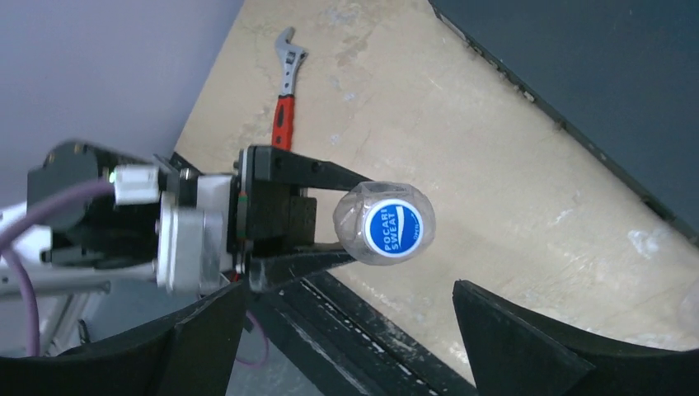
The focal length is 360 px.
(1) What's the camera depth reading for the red-handled wrench?
A. 0.616 meters
B. 0.345 meters
C. 1.099 meters
D. 0.193 meters
Solution: A. 0.616 meters
(2) Measure the width of the blue bottle cap from the image.
A. 0.047 meters
B. 0.030 meters
C. 0.073 meters
Solution: B. 0.030 meters
